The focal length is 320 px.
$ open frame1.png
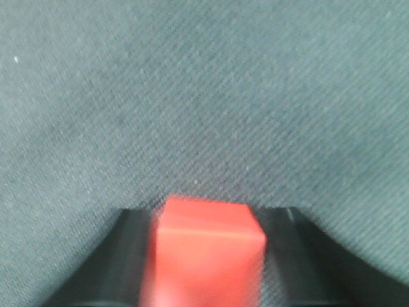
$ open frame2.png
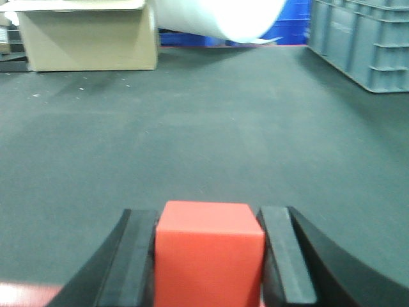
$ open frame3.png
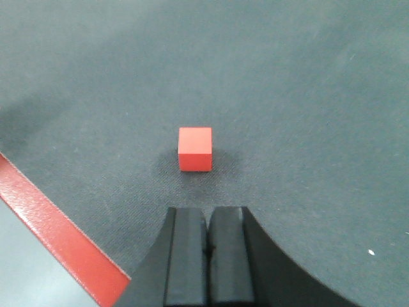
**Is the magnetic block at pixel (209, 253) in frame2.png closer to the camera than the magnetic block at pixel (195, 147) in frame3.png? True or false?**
true

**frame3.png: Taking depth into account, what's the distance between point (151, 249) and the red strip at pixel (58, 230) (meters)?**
0.254

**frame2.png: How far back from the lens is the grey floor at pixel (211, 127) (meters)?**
0.757

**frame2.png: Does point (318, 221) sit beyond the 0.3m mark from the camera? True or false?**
true

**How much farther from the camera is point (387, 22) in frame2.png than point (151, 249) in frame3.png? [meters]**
0.718

